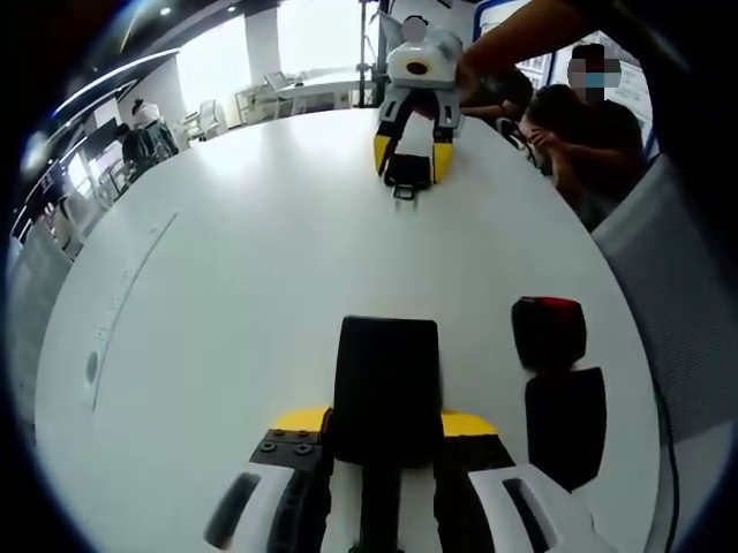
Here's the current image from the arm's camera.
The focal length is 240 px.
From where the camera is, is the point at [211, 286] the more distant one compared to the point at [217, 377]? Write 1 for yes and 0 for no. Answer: 1
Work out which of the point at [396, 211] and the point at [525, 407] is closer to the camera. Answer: point at [525, 407]
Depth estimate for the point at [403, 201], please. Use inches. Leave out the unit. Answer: 9.0
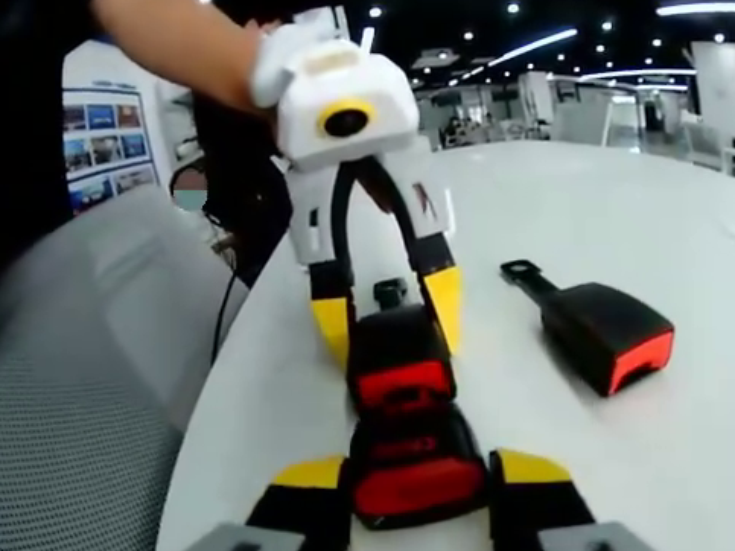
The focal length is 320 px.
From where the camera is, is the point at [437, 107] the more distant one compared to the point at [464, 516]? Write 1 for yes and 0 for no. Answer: 1
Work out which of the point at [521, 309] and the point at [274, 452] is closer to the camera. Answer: point at [274, 452]
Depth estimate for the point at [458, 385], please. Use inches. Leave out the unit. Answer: 6.1
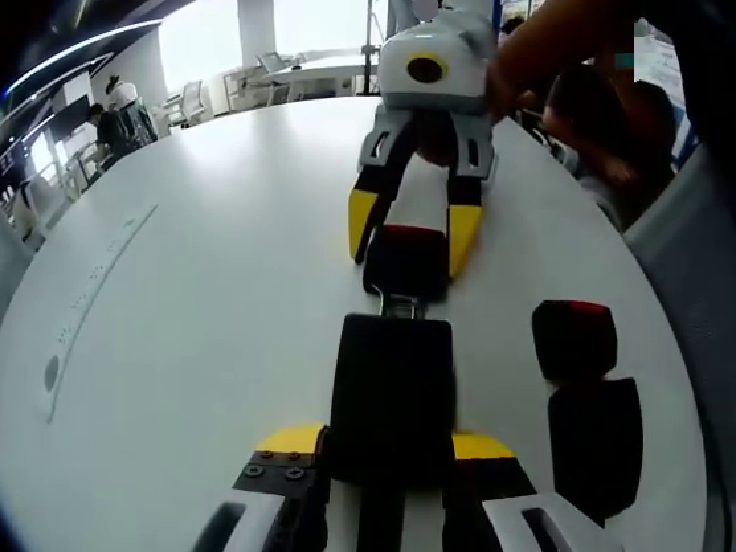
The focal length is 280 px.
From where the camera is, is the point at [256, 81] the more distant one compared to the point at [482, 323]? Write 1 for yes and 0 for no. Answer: 1
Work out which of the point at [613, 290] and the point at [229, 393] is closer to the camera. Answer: point at [229, 393]
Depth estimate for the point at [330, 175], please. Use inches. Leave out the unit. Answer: 11.0
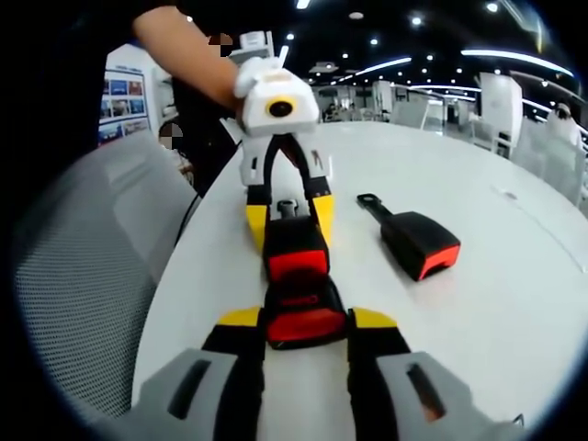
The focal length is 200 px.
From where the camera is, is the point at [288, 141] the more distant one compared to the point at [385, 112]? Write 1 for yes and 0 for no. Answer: 0
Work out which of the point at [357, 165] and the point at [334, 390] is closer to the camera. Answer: point at [334, 390]
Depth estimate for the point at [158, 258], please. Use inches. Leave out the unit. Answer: 8.1
